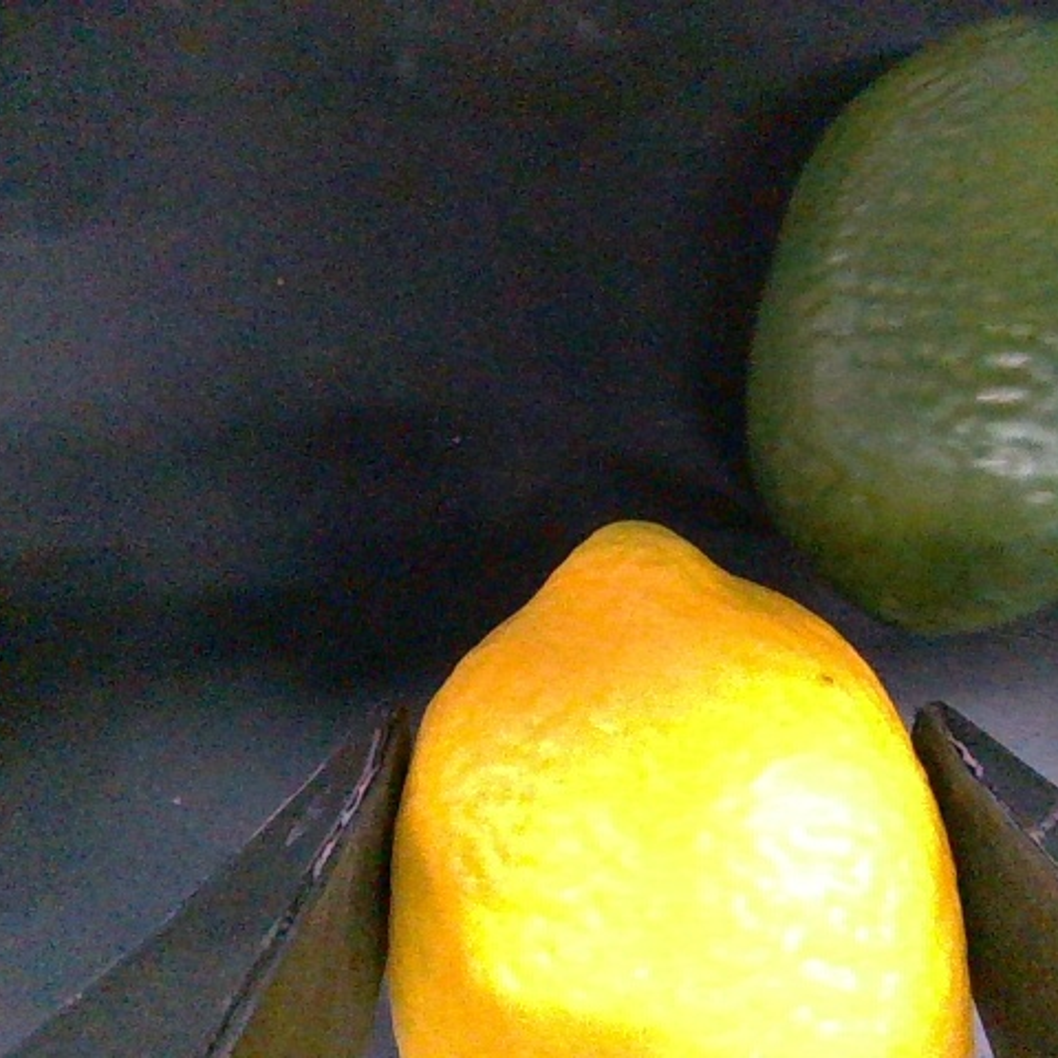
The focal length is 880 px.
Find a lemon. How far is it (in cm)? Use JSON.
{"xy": [675, 816], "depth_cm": 7.6}
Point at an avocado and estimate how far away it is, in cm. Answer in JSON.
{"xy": [984, 320], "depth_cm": 10.3}
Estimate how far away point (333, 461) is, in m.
0.154
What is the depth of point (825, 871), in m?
0.075
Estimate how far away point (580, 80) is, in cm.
15.9
